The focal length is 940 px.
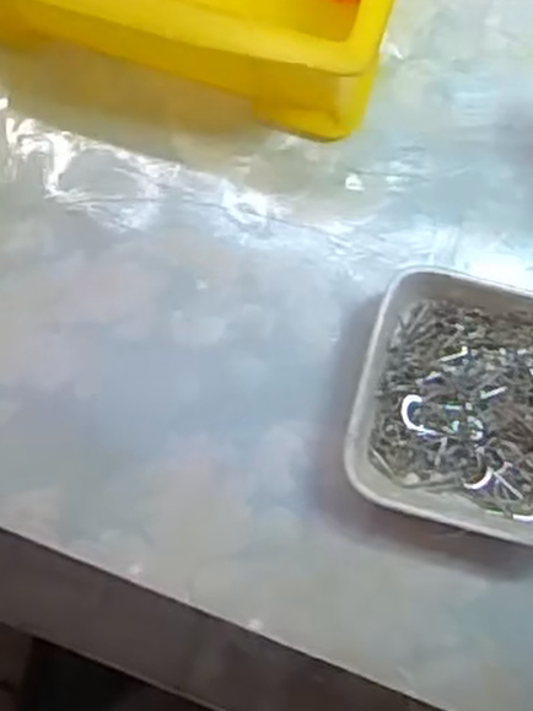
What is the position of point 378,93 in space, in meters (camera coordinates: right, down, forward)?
(0.044, -0.102, 0.355)

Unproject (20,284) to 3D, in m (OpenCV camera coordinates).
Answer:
(-0.092, -0.028, 0.352)

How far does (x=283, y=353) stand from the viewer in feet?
1.128

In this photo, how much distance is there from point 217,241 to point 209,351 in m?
0.042

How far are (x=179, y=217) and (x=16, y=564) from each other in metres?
0.136

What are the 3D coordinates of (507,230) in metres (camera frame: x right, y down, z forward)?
(0.091, -0.048, 0.348)

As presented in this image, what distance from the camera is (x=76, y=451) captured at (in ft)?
1.125

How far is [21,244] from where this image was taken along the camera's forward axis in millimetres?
356

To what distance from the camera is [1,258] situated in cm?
35.4

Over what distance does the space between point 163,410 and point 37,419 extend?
0.150 ft

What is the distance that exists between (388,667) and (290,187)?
172 millimetres

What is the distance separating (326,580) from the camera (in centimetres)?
33.1

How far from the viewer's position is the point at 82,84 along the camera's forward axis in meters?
0.361

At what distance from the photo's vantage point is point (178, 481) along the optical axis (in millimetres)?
339

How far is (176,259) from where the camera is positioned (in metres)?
0.352

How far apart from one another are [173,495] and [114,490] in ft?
0.069

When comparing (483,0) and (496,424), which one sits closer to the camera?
(496,424)

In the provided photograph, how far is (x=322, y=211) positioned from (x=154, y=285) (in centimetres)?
6.9

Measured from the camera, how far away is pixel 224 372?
344 mm
